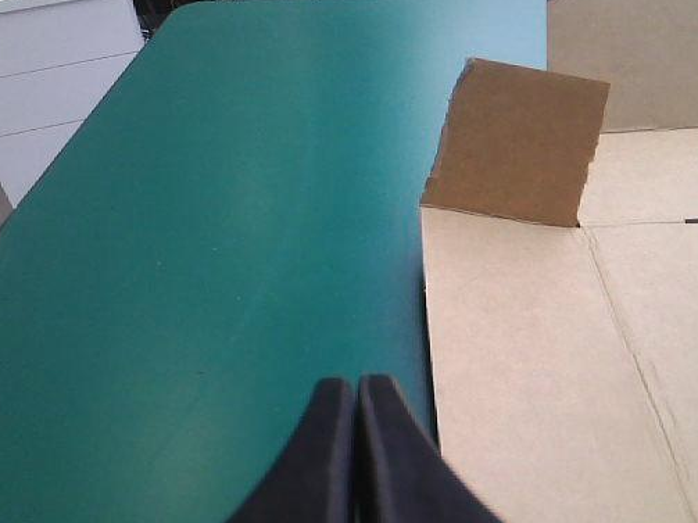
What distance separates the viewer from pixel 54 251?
431 mm

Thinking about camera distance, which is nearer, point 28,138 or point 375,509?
point 375,509

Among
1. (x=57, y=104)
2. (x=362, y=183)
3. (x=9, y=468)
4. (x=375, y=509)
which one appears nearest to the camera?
(x=375, y=509)

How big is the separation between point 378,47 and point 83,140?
0.861 feet

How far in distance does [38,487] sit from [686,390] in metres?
0.293

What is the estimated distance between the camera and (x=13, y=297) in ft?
1.319

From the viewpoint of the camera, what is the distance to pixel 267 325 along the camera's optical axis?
1.206 ft

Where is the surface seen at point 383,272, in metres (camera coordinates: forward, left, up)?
(0.391, -0.020, -0.006)

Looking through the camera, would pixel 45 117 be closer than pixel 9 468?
No

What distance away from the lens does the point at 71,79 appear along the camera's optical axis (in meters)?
1.409

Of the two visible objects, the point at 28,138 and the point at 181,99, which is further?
the point at 28,138

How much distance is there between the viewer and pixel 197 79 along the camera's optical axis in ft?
1.946

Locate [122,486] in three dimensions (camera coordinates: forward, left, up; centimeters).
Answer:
(30.4, 9.9, -9.8)

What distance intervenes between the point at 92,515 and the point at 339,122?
32.5 cm

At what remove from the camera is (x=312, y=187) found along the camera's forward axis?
0.459 meters

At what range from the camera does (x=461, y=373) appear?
0.332 meters

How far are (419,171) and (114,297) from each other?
21.1 centimetres

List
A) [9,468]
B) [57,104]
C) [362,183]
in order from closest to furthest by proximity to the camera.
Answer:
[9,468] → [362,183] → [57,104]

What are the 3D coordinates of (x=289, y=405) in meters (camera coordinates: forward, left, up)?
(0.327, 0.028, -0.068)

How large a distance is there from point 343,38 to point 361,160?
20.4 centimetres

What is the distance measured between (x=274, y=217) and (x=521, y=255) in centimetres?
15.6

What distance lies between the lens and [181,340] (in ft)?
1.198

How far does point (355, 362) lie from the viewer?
34.3 cm
